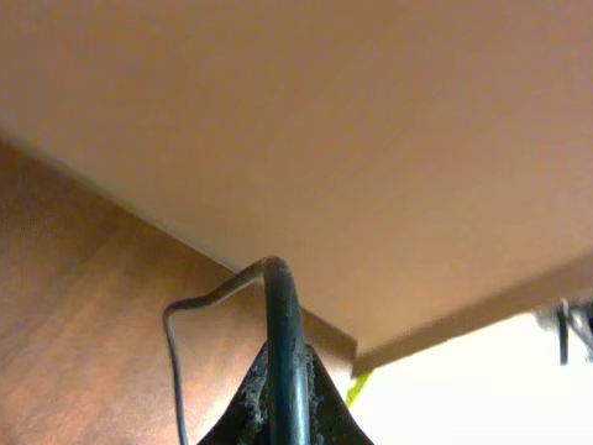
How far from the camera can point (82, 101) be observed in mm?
448

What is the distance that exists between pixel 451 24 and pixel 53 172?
1.711 feet

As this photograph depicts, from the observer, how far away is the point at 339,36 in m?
0.306

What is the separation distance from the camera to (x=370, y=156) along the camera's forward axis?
37.5 cm

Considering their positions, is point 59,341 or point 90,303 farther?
point 90,303

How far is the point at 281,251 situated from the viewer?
523 mm

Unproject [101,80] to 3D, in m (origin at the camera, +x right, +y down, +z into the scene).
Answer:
(-0.206, -0.149, 0.418)

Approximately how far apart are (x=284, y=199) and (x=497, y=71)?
0.802ft

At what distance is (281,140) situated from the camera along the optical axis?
15.61 inches

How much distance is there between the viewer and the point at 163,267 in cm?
54.4

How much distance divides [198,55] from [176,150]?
126mm

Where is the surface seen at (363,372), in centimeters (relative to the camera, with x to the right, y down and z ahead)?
(10.2, 22.7, 60.9)

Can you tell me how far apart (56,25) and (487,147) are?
41.8 centimetres

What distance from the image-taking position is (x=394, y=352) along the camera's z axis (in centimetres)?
57.5

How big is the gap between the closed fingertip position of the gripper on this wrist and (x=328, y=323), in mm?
528

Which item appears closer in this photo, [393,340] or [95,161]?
[95,161]

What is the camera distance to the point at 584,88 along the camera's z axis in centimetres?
27.4

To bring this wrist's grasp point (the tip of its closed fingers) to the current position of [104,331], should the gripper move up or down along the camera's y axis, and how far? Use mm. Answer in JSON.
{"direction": "down", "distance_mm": 95}

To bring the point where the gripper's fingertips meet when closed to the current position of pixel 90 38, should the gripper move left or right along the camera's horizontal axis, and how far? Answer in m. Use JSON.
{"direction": "left", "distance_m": 0.199}

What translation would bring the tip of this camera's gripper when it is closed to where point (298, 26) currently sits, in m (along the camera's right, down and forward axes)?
(0.003, -0.187, 0.216)

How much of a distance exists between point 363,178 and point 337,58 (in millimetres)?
121

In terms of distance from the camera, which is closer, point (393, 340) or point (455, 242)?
point (455, 242)

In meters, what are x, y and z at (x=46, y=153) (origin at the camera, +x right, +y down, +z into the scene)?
(-0.342, -0.094, 0.539)

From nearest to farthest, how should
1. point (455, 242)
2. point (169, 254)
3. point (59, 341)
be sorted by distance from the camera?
1. point (455, 242)
2. point (59, 341)
3. point (169, 254)

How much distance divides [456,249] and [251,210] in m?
0.235

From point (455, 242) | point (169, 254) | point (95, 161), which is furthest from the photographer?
point (169, 254)

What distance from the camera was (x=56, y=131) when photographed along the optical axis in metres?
0.499
